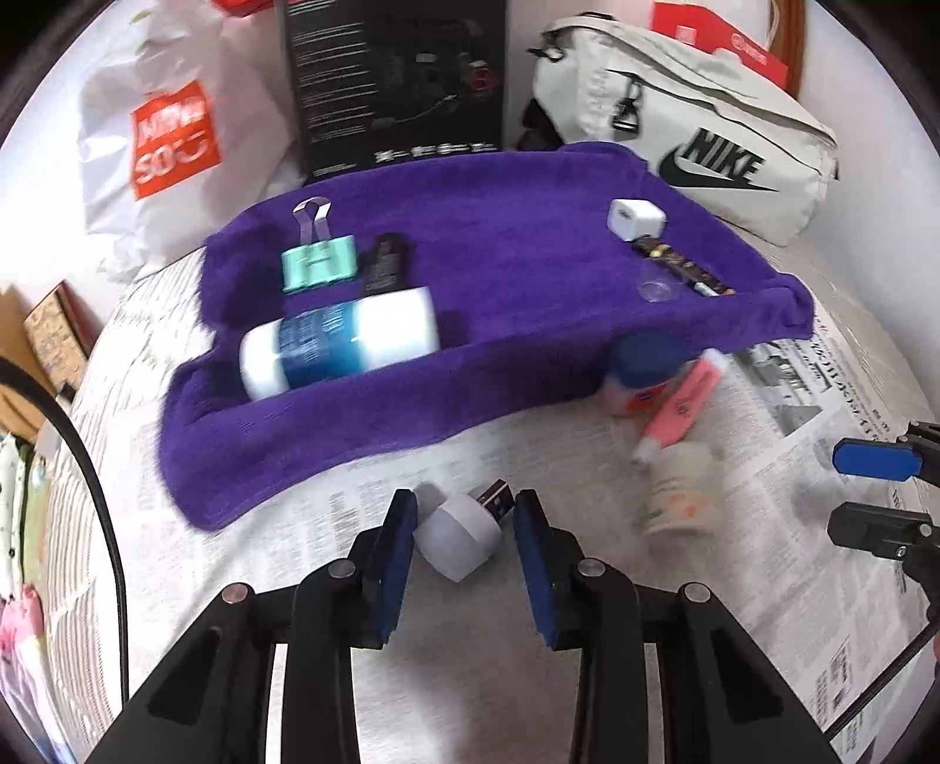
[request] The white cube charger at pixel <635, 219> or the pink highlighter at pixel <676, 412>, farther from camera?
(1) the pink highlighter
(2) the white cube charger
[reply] 2
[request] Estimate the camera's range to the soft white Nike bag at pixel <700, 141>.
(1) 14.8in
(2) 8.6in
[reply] 2
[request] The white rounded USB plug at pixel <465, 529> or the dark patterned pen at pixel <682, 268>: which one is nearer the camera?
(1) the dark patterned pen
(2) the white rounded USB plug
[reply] 2
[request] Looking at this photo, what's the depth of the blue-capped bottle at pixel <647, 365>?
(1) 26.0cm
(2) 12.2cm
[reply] 2
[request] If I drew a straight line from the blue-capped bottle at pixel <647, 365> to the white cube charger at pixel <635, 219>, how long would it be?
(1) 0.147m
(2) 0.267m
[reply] 1
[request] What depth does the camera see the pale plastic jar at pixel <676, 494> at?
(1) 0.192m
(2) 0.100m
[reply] 2
